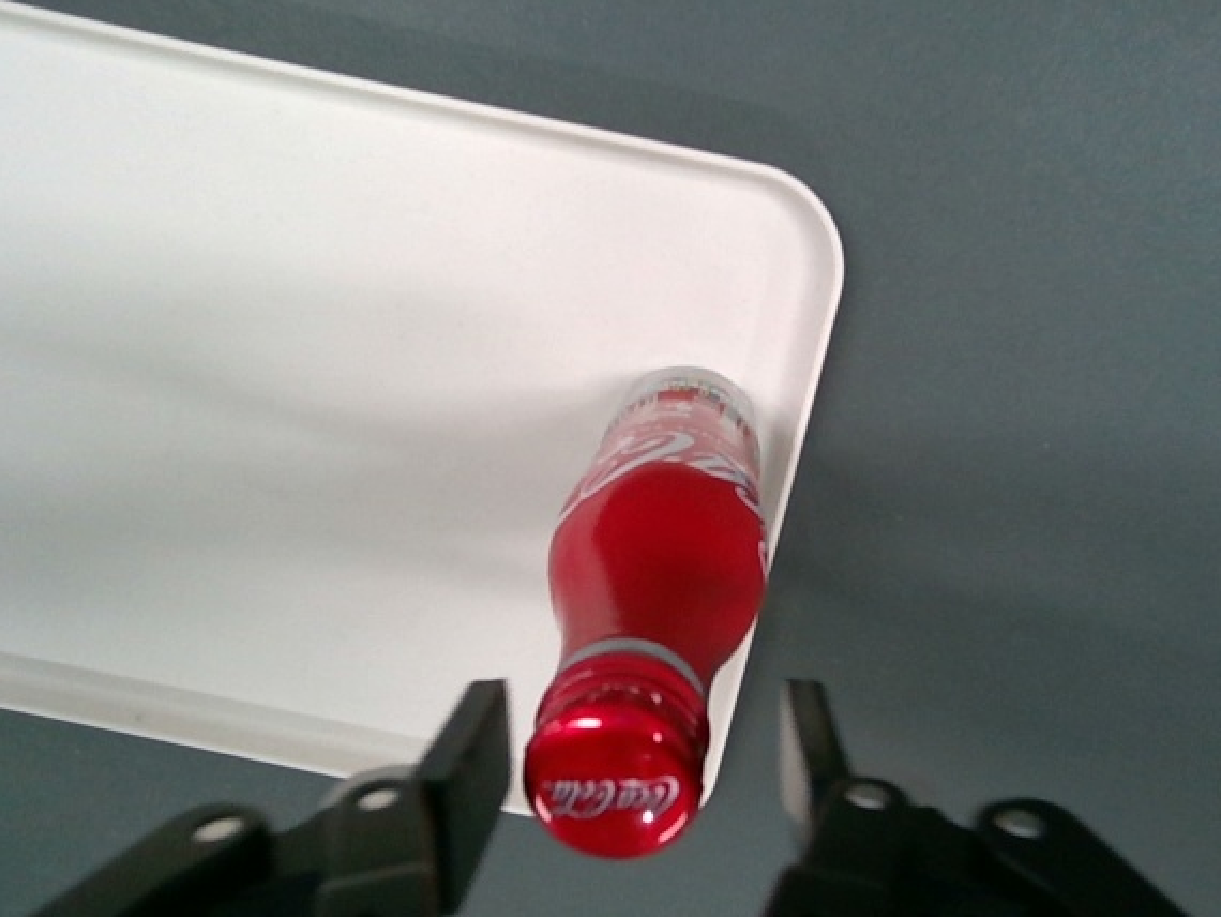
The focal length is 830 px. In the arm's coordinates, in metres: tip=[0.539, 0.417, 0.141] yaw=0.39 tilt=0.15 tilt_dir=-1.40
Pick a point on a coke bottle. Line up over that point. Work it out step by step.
Coke bottle: pixel (652, 568)
Going straight down, the gripper lands at: (635, 721)
Offset right in the image ~ 0.002 m
Offset up in the image ~ 0.024 m
Image right, in the arm's axes = (cos(yaw), sin(yaw)) = (cos(0.39), sin(0.39)) = (0.925, 0.380)
Image up, in the arm's axes = (-sin(yaw), cos(yaw)) = (-0.380, 0.925)
Move = offset right * image right + offset up * image up = 0.002 * (0.925, 0.380) + 0.024 * (-0.380, 0.925) = (-0.007, 0.023) m
New position = tip + move = (0.539, 0.417) + (-0.007, 0.023) = (0.532, 0.440) m
Distance to move = sqrt((-0.007)**2 + 0.023**2) = 0.024 m
Lined up before the move (within 0.02 m)? 0.024 >= 0.02, so no
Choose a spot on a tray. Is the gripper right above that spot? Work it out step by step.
Tray: pixel (315, 352)
Going straight down, the gripper lands at: (635, 721)
Offset right in the image ~ -0.128 m
Offset up in the image ~ 0.045 m
Image right, in the arm's axes = (cos(yaw), sin(yaw)) = (cos(0.39), sin(0.39)) = (0.925, 0.380)
Image up, in the arm's axes = (-sin(yaw), cos(yaw)) = (-0.380, 0.925)
Move = offset right * image right + offset up * image up = -0.128 * (0.925, 0.380) + 0.045 * (-0.380, 0.925) = (-0.136, -0.007) m
New position = tip + move = (0.539, 0.417) + (-0.136, -0.007) = (0.403, 0.410) m
Distance to move = sqrt((-0.136)**2 + (-0.007)**2) = 0.136 m
Lined up (within 0.02 m)? 0.136 >= 0.02, so no
